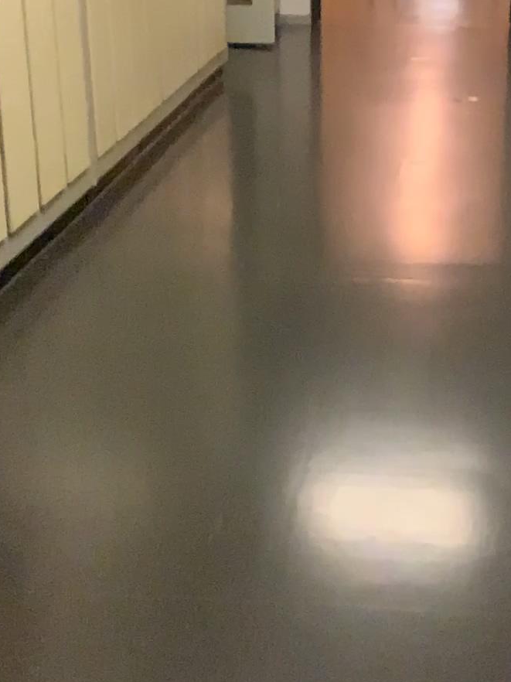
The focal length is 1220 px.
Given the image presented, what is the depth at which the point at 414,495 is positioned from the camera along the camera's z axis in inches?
111

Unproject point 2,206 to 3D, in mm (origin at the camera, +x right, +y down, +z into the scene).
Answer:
(-839, -452, 4080)

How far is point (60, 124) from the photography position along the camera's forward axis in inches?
182

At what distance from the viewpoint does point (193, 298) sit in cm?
404

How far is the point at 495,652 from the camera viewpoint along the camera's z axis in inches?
89.9

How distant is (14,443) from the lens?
313 cm

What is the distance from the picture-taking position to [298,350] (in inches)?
143

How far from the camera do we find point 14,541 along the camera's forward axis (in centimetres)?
270

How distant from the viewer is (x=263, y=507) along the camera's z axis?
280 cm

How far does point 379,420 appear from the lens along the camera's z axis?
10.5 ft
